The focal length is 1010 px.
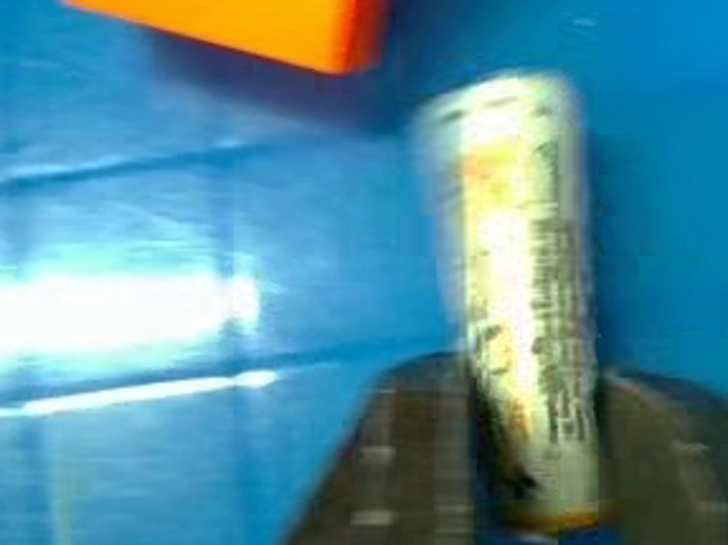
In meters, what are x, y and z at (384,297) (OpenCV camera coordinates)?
(0.002, 0.003, 0.112)

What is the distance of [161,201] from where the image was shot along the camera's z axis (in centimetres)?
12.0

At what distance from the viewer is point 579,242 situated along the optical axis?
0.111m

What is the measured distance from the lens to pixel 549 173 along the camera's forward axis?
0.360 feet

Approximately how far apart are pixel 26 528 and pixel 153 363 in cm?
2.2

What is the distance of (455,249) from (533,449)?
2.4cm

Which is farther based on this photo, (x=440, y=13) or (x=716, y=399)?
(x=440, y=13)

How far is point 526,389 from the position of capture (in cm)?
10.6

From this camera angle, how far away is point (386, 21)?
12.3 centimetres

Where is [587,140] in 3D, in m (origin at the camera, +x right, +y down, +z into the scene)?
(0.026, -0.015, 0.116)

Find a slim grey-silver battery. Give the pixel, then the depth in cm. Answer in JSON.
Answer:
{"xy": [523, 290], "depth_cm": 10.8}

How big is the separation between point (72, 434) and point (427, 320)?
0.134ft

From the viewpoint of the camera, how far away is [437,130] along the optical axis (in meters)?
0.115

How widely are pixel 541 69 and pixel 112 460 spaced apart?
0.066m

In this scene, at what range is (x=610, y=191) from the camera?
0.113 metres

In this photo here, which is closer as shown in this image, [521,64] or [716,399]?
[716,399]

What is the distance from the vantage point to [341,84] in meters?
0.121
